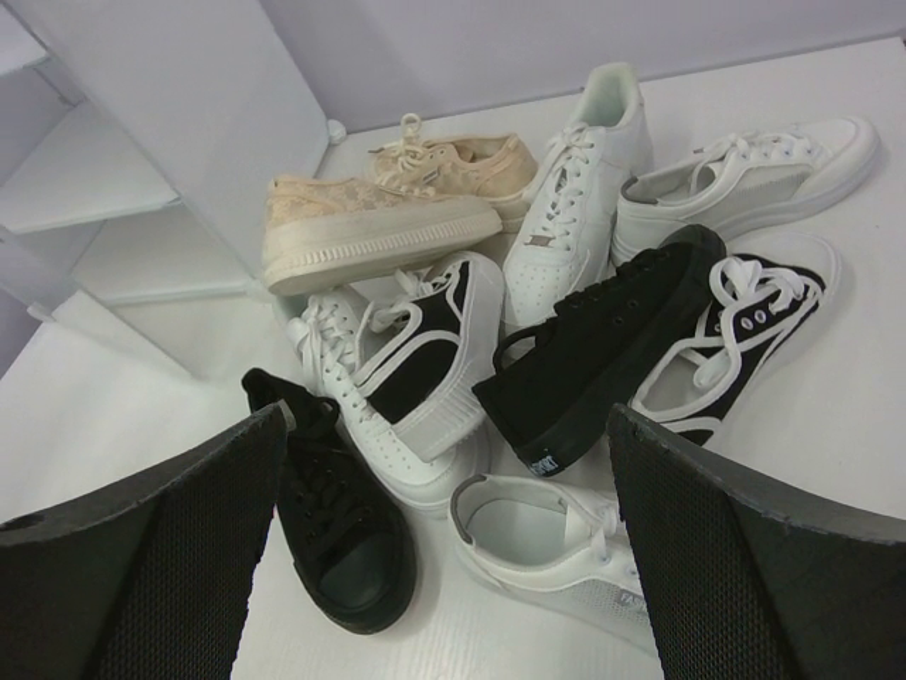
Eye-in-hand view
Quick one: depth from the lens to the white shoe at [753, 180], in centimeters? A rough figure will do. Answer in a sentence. Along the camera's viewing axis, the white shoe at [753, 180] is 45 cm out.
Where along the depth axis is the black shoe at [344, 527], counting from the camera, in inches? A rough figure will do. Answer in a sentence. The camera sees the black shoe at [344, 527] at a depth of 16 in.
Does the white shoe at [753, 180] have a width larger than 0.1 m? no
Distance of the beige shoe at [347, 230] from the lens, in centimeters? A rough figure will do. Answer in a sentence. The beige shoe at [347, 230] lies at roughly 43 cm from the camera.
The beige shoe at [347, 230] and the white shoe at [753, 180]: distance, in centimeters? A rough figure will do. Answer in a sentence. The beige shoe at [347, 230] and the white shoe at [753, 180] are 33 cm apart.
